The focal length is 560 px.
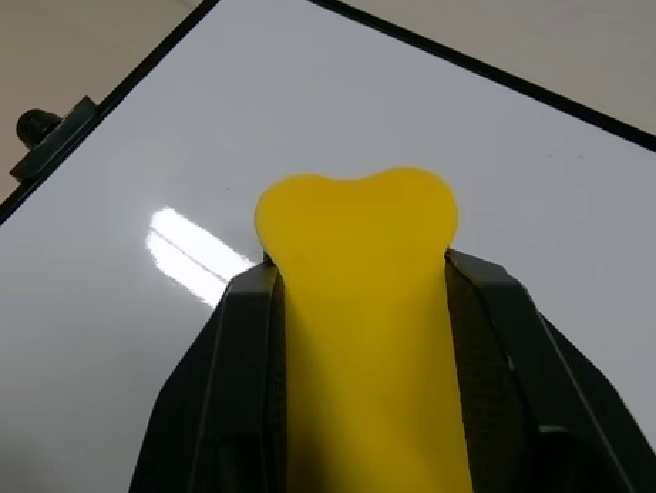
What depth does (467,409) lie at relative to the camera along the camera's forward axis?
8.9 cm

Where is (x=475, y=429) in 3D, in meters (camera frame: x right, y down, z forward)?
(0.021, 0.027, 0.083)

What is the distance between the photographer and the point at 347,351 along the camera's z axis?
0.09 metres

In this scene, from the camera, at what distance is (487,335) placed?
0.245 feet

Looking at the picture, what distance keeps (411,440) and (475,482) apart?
1.1 cm

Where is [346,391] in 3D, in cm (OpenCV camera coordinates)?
(0.3, 2.3, 9.2)

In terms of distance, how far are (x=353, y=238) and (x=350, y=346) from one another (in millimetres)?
20

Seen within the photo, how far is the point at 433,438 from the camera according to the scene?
0.09 meters

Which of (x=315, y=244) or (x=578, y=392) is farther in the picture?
(x=315, y=244)

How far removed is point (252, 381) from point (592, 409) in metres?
0.04

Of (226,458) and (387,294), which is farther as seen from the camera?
(387,294)

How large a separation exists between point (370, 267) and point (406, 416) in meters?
0.03

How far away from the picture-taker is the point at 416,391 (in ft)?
0.31

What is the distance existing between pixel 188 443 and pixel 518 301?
0.155 ft

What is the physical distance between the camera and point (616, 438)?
0.208 ft

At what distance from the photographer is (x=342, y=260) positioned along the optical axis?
0.330 feet

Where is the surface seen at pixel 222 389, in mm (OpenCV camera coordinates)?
(-12, 17, 66)

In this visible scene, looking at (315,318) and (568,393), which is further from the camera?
(315,318)

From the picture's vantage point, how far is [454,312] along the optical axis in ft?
0.31

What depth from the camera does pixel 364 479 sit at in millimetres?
88
